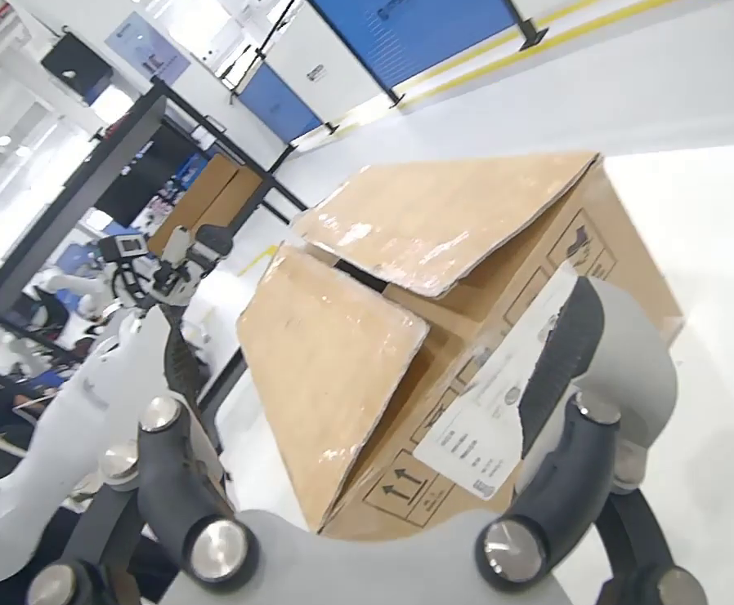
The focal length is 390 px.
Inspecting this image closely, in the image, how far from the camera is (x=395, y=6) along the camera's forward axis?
7.986 ft

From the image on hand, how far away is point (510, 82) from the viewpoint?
197.4 centimetres

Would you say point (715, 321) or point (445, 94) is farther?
point (445, 94)

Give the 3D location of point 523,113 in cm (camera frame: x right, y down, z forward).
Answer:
(71.3, -83.8, 172.0)

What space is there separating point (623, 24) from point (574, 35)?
0.266 metres

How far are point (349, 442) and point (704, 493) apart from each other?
20.6 cm

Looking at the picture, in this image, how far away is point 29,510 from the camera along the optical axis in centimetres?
54.8

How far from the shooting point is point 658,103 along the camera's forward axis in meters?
1.169

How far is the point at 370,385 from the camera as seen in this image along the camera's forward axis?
22.5cm

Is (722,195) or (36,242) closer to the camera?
(722,195)

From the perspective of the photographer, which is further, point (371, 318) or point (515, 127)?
point (515, 127)

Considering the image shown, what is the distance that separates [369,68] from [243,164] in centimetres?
263.0

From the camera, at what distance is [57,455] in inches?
21.62

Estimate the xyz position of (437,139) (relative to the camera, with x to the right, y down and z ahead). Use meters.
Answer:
(0.398, -0.902, 2.216)

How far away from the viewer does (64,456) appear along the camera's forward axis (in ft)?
1.808

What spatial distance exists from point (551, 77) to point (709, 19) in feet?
2.109

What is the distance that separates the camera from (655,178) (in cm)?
33.9
